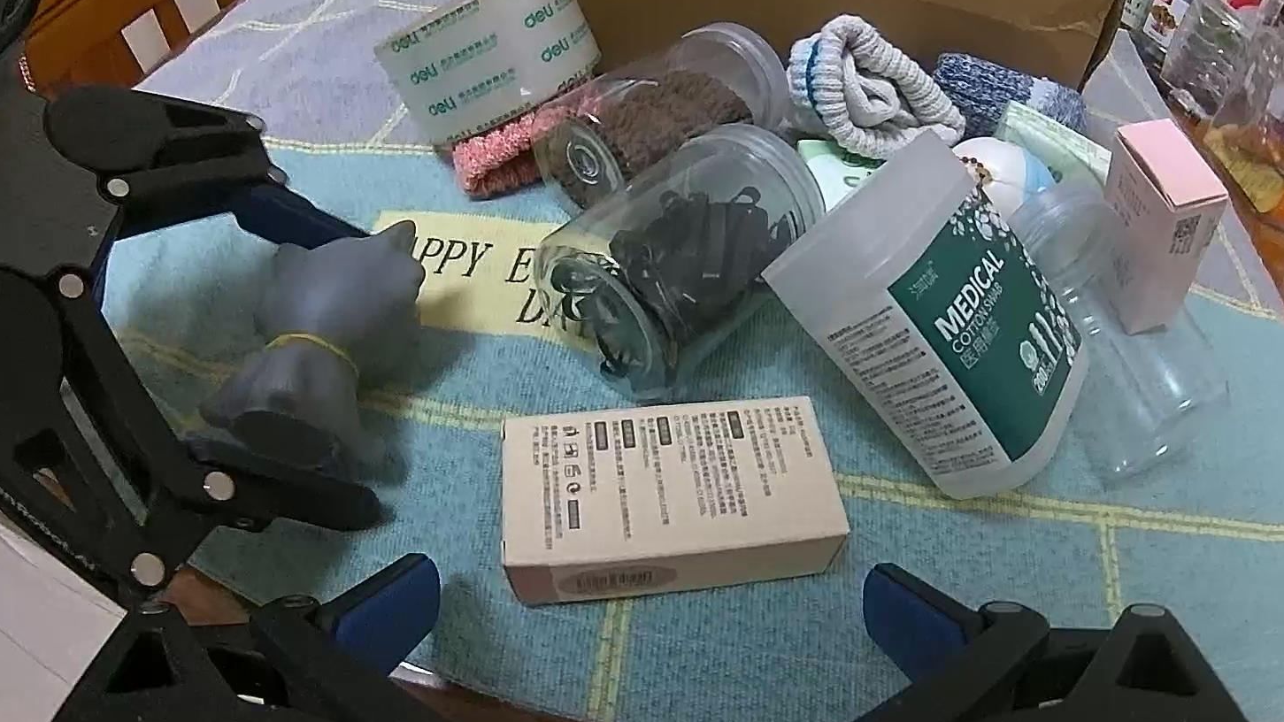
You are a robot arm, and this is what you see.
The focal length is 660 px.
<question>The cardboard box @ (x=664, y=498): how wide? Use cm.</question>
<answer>4.1 cm.</answer>
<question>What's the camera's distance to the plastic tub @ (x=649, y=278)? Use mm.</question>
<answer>152 mm.</answer>
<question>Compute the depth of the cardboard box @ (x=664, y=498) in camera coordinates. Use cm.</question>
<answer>13.7 cm.</answer>
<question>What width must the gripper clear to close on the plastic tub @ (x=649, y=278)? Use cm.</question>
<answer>4.7 cm.</answer>
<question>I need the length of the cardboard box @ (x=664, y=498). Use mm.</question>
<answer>72 mm.</answer>
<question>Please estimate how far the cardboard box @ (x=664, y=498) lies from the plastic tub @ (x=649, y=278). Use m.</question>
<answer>0.051 m.</answer>
